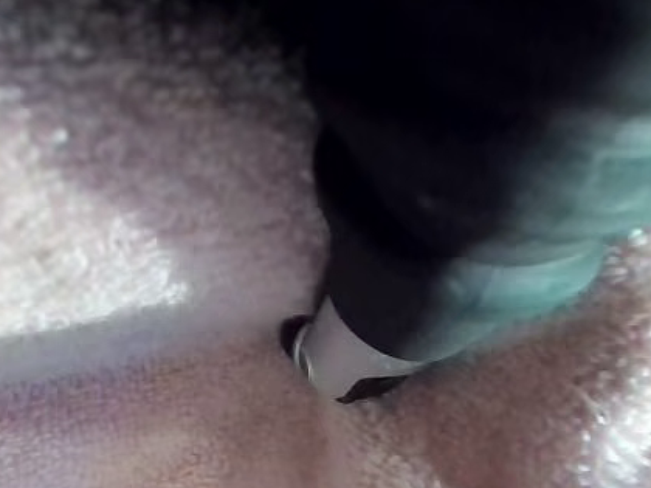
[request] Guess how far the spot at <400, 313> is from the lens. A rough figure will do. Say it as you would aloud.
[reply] eight centimetres
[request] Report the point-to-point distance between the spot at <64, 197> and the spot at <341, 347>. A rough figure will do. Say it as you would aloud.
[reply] six centimetres
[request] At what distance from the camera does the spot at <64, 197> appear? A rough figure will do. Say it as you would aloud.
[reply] eight centimetres
